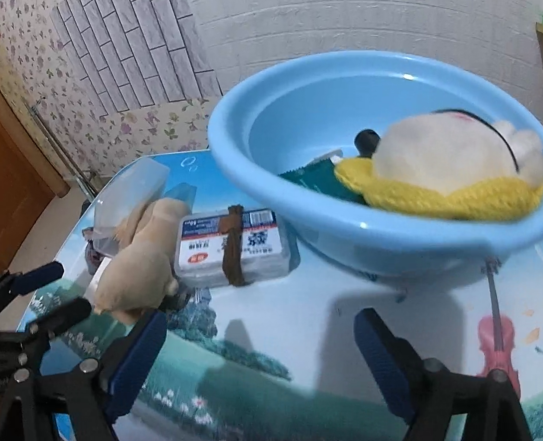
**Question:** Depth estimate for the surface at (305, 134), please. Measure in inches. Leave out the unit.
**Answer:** 10.0

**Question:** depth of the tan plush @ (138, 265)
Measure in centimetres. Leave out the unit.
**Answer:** 15.9

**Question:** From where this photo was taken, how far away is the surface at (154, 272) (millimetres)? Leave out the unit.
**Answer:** 163

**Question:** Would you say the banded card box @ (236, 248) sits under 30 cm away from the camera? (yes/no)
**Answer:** yes

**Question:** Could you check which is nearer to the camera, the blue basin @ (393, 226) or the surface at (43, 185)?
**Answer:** blue basin @ (393, 226)

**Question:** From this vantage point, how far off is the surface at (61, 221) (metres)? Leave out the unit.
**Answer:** 1.356

